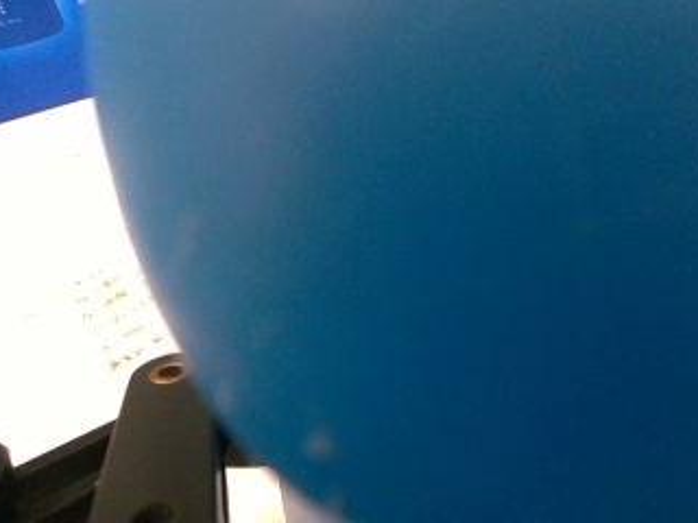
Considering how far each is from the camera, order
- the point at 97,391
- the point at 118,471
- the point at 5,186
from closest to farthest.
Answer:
the point at 118,471
the point at 97,391
the point at 5,186

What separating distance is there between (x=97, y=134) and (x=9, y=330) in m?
0.16

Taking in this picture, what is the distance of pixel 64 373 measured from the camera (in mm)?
186

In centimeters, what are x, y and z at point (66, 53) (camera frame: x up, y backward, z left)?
(14.5, -33.5, 19.6)

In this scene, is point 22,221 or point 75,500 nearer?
point 75,500

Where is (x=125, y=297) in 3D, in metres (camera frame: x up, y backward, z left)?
(-0.016, -0.214, 0.099)

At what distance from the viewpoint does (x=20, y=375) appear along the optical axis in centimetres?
18.6

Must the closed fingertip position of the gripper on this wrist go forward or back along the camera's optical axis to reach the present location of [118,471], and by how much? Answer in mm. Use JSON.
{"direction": "back", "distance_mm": 45}

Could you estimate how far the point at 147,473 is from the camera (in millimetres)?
66

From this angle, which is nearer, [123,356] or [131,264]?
[123,356]

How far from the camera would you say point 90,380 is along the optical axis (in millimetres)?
184

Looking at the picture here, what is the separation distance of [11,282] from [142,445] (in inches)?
7.68

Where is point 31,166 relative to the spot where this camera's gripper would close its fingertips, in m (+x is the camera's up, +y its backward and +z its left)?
(0.066, -0.182, 0.206)

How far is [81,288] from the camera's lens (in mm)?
219

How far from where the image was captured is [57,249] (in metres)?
0.24

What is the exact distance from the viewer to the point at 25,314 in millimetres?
208

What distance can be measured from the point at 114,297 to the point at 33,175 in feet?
0.42

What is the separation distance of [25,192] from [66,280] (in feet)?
0.29

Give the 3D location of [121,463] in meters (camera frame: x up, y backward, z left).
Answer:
(-0.029, -0.069, 0.033)

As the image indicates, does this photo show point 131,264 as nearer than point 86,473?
No

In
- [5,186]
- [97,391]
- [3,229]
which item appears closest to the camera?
[97,391]

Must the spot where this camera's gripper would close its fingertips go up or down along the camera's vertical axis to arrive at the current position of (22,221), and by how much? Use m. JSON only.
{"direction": "up", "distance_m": 0.030}

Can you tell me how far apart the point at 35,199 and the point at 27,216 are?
16 mm

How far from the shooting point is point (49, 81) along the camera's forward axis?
33.7cm

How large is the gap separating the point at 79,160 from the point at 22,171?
0.104ft

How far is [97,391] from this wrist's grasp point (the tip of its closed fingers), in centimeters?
13.3

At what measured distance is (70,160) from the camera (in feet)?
0.97
